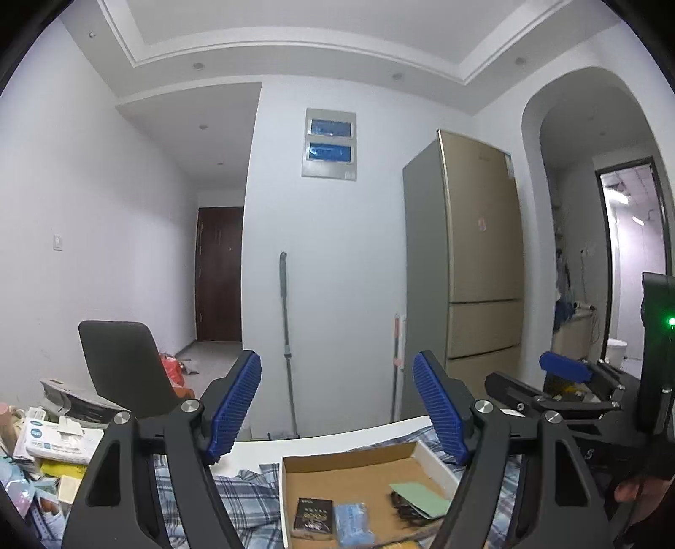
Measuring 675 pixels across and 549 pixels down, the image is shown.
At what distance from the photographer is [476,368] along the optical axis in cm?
106.6

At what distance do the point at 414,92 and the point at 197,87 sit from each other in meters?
1.618

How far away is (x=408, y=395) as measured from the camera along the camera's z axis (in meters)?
1.438

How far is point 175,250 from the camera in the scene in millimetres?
2956

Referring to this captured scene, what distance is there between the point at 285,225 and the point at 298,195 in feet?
0.621

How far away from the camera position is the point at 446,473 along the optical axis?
11.35 inches

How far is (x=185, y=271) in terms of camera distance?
3336 millimetres

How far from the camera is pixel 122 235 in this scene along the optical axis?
5.561 ft

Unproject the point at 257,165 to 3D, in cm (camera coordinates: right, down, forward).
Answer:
(-46.4, -69.2, 134.5)

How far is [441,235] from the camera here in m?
1.107

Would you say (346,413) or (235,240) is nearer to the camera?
(346,413)

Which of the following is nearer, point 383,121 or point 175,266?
point 383,121

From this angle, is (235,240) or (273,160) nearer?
(273,160)

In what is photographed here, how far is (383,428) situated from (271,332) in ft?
3.213

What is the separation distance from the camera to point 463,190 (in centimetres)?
103.7

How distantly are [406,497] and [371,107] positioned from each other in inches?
76.19

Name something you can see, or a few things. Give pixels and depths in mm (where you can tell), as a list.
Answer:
- mop [286, 338]: 1371 mm
- dark booklet [311, 518]
- light blue soft pack [352, 524]
- black chair [122, 368]: 629 mm
- shallow cardboard box [358, 467]: 359 mm
- blue plaid cloth [249, 494]: 260 mm

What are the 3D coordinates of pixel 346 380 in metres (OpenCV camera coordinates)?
(0.055, 0.557, 1.452)
